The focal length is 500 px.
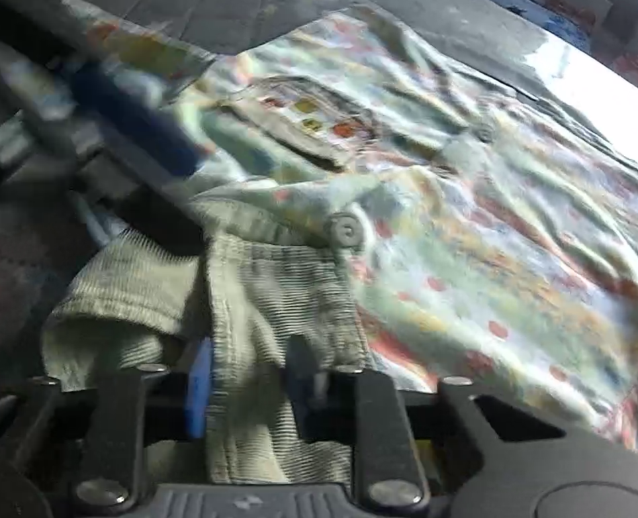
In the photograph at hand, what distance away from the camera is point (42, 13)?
123 millimetres

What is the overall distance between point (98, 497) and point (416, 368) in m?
0.146

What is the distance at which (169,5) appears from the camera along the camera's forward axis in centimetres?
38.2

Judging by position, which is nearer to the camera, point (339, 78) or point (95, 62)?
point (95, 62)

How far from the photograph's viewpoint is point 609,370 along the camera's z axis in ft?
0.654

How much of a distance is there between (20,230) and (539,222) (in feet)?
0.901

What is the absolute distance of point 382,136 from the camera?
29.4cm

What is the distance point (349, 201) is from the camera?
0.220m

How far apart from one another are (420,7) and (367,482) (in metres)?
0.528

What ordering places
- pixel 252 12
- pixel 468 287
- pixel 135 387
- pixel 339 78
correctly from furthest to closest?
pixel 252 12 → pixel 339 78 → pixel 468 287 → pixel 135 387

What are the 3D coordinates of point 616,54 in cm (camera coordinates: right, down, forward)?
(108.7, -69.1, 144.1)

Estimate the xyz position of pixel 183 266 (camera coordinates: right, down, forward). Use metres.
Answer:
(-0.049, 0.003, 0.176)

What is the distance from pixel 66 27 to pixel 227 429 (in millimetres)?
133

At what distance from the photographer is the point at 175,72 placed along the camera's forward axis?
0.287 metres

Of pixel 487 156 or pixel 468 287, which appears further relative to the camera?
pixel 487 156

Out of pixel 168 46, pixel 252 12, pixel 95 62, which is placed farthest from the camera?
pixel 252 12

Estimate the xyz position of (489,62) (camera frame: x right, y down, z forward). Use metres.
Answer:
(0.161, -0.176, 0.416)

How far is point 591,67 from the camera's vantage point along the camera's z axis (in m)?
0.488

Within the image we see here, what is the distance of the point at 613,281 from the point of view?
24.5 cm

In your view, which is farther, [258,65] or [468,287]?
[258,65]

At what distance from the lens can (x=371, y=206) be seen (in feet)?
0.726

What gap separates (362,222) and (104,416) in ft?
0.507

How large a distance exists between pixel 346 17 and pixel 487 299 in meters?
0.291
